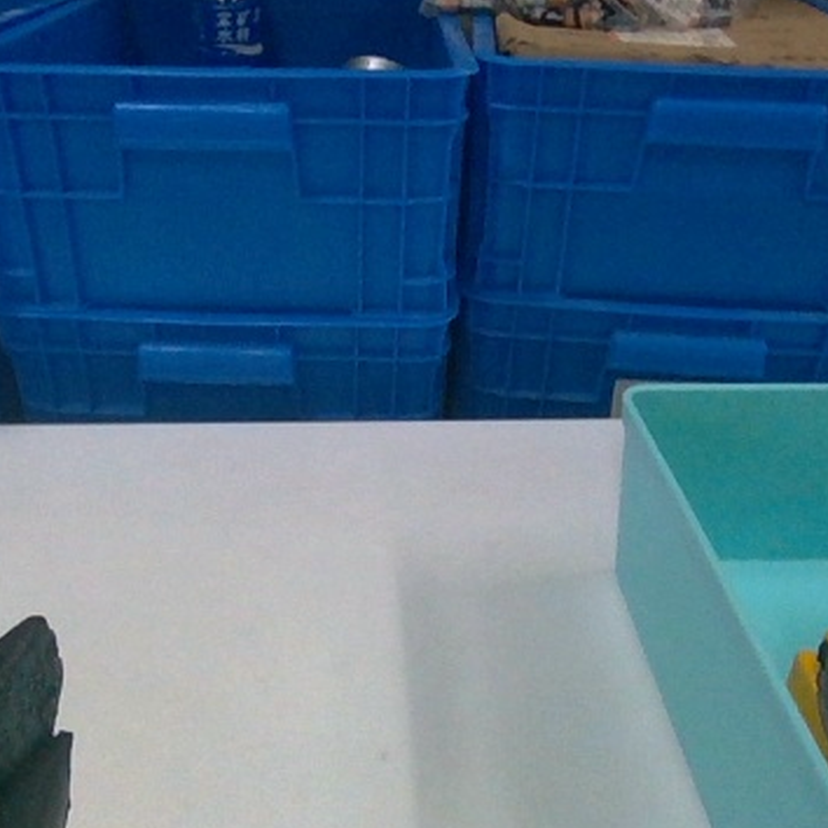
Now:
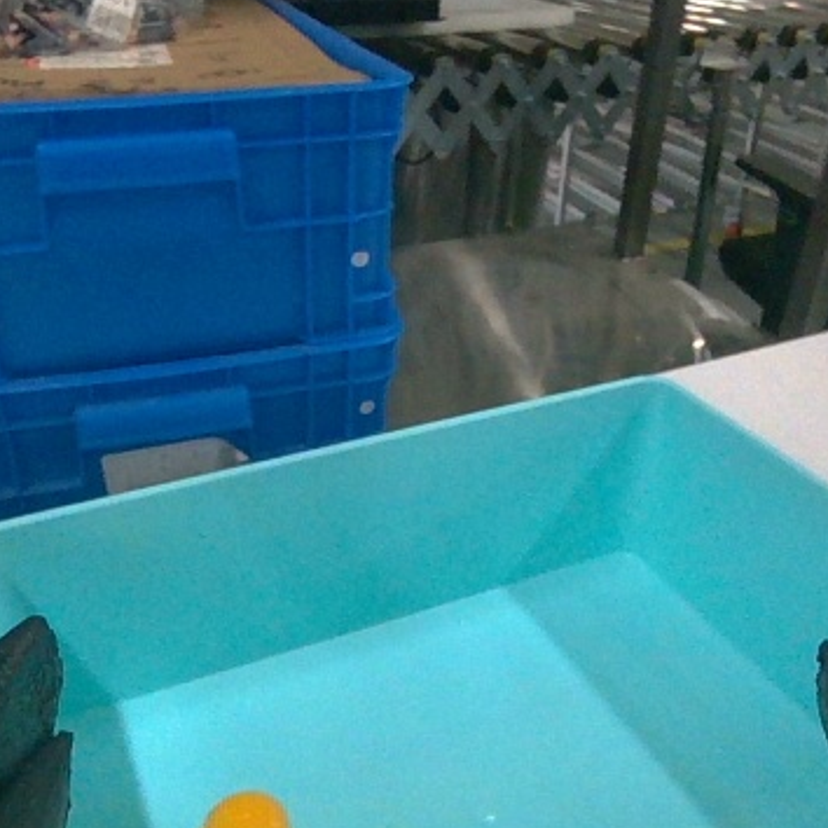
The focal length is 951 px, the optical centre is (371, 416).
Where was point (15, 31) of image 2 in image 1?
[598, 8]
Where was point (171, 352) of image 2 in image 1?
[705, 298]
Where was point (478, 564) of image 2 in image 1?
out of view
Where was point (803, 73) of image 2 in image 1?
out of view
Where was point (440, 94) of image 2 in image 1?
out of view
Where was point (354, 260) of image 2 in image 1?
out of view
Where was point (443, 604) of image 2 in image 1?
out of view
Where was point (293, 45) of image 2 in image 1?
out of view
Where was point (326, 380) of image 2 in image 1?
out of view
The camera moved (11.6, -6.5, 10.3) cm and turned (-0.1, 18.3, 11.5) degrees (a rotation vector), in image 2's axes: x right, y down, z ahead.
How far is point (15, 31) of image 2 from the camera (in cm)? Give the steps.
Match in image 1: (598, 8)
Lens distortion: small
Corrected for the turn = (598, 8) rotated by (0.1, -18.3, -11.5) degrees = (207, 4)
Shift in x = 207 − 15 = 192 px
Pixels from centre = 207 − 371 = -164 px
Depth = (focal length × move right − pixels from centre × move ahead) / shift = (951 × 11.6 − (-164) × 10.3) / 192 = (11031.6 − (-1689.2)) / 192 = 12720.8 / 192 = 66.3 cm
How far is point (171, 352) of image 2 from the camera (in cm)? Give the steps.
Match in image 1: (705, 298)
Lens distortion: small
Corrected for the turn = (705, 298) rotated by (0.1, -18.3, -11.5) degrees = (362, 271)
Shift in x = 362 − 171 = 191 px
Pixels from centre = 362 − 371 = -9 px
Depth = (focal length × move right − pixels from centre × move ahead) / shift = (951 × 11.6 − (-9) × 10.3) / 191 = (11031.6 − (-92.7)) / 191 = 11124.3 / 191 = 58.2 cm
